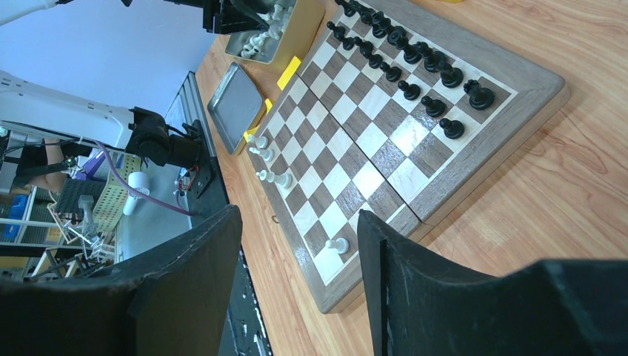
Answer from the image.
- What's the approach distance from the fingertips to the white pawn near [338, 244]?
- Around 69mm
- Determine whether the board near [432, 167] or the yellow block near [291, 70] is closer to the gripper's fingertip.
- The board
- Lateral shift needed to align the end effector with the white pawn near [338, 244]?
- 33mm right
